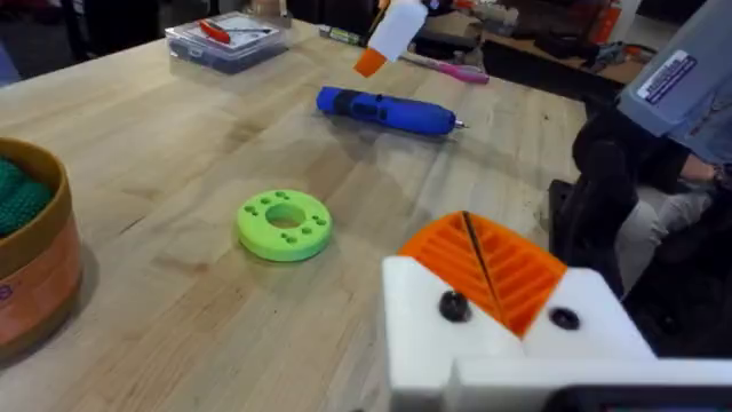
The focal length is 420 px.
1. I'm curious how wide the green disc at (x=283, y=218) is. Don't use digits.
Three inches
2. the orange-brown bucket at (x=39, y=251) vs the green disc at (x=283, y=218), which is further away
The green disc
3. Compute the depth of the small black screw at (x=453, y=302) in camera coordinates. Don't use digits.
Four inches
